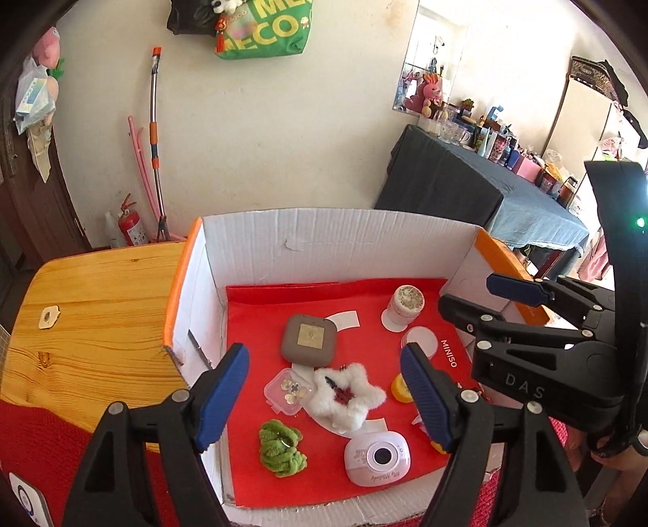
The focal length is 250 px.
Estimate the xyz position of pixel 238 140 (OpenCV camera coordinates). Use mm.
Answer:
(-380, -624, 926)

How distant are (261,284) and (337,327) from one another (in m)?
0.088

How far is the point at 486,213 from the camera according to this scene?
2.136 feet

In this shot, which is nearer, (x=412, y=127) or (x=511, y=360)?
(x=511, y=360)

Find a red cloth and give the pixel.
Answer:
(41, 450)

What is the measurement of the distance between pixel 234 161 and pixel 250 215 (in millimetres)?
1024

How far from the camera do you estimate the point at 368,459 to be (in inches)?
5.67

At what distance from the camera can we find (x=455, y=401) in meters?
0.067

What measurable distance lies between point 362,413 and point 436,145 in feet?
3.317

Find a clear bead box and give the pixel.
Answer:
(290, 390)

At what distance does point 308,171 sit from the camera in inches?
44.80

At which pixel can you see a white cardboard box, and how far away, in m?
(336, 239), 0.222 m

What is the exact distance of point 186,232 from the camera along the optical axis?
3.950ft

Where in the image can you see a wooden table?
(89, 316)

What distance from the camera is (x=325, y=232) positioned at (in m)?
0.214

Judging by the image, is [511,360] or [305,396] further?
[305,396]

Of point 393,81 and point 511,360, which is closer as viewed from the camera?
point 511,360

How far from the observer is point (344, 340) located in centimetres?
24.3

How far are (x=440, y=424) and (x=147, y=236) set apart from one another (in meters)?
1.500

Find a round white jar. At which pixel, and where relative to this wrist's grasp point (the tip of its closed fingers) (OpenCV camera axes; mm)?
(403,306), offset (80, -10, 112)

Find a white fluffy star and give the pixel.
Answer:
(347, 395)

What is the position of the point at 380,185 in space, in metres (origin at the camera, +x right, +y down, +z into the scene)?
(0.306, -0.529, 1.273)

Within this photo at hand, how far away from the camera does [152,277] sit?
0.263m
